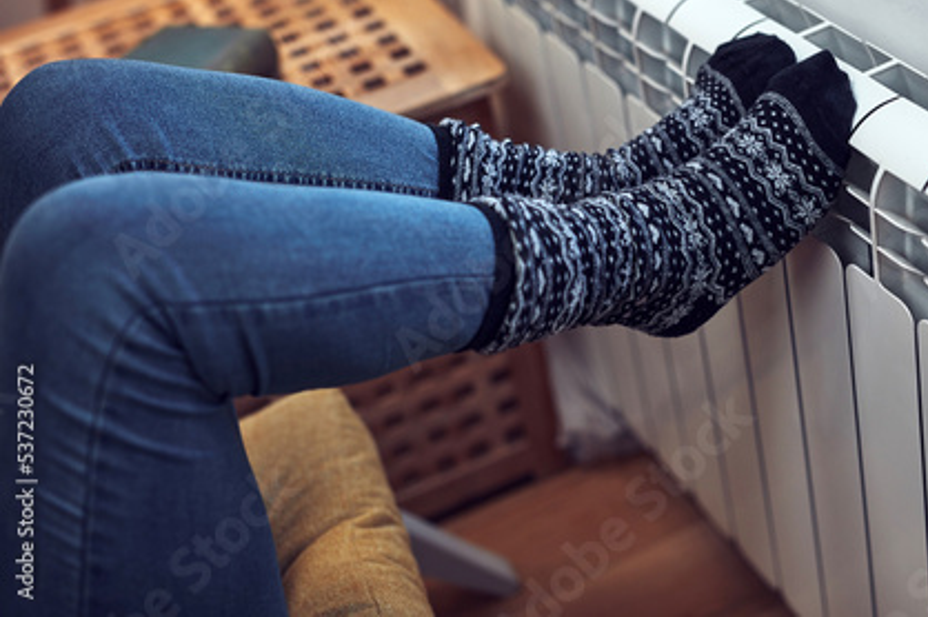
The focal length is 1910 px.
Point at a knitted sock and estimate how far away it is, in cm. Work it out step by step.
Location: (676, 225)
Edges: (471, 345), (849, 127)
Apparent span = √((849 − 471)² + (345 − 127)²) = 436 px
Physical span ≈ 32.9 cm
Depth = focal length × physical span / apparent span = 1910 × 32.9 / 436 = 144.1 cm
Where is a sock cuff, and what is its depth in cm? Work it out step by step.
Location: (498, 280)
Edges: (491, 349), (500, 214)
Apparent span = √((500 − 491)² + (349 − 214)²) = 135 px
Physical span ≈ 9.9 cm
Depth = focal length × physical span / apparent span = 1910 × 9.9 / 135 = 140.1 cm
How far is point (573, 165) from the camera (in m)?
1.585
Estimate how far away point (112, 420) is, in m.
1.338
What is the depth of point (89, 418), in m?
1.336
